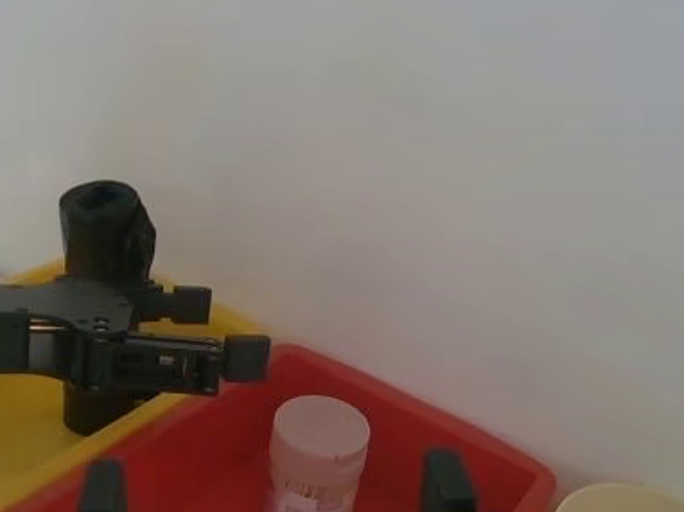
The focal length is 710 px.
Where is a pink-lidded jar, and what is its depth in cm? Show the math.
Pixel: (320, 439)
Opposite edges: (272, 474), (355, 485)
Apparent size = sqrt((355 - 272)**2 + (485 - 474)**2) = 84 px
Real size ~ 4.2 cm
Distance = focal length * real size / apparent size = 710 * 4.2 / 84 = 35.5 cm
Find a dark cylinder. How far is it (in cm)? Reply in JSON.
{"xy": [108, 230], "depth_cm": 37.3}
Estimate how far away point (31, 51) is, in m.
0.52
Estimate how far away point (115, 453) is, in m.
0.34
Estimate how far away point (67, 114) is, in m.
0.52
